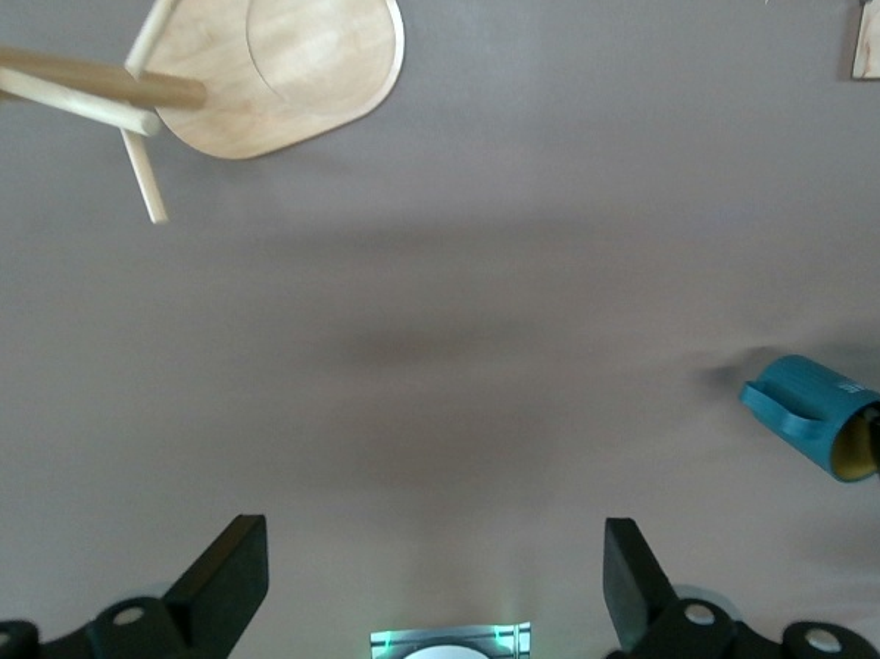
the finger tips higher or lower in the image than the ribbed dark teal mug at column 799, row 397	lower
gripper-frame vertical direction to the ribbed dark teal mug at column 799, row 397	down
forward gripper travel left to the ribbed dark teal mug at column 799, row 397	33.5 centimetres
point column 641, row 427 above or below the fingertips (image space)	above
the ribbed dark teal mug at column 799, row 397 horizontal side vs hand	right
